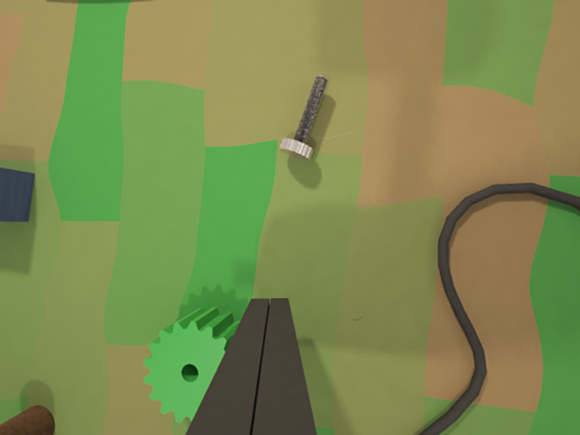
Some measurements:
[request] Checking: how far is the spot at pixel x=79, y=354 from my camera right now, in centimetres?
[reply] 15.6 cm or so.
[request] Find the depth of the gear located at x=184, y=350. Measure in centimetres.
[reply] Depth: 12.3 cm.
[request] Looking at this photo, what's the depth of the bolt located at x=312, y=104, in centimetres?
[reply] It's 13.1 cm away.
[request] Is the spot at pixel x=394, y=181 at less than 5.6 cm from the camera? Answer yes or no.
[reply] No.
